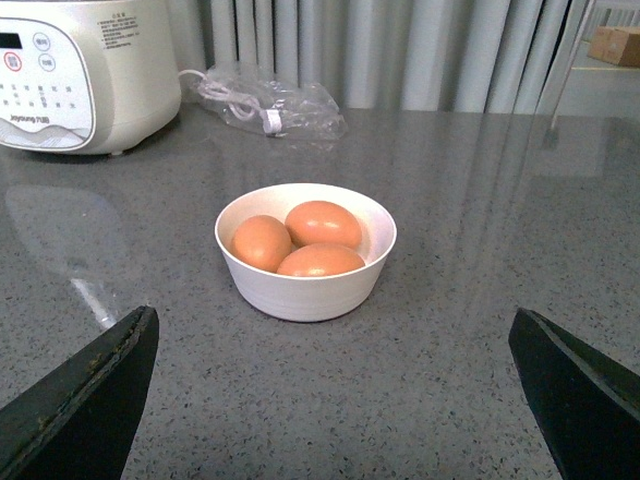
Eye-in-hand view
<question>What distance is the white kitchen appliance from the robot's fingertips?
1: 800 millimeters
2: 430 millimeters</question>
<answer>2</answer>
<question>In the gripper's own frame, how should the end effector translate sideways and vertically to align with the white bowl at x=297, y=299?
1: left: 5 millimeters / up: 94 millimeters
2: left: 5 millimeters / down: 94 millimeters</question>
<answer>2</answer>
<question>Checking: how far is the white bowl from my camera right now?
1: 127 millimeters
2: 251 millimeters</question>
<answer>2</answer>
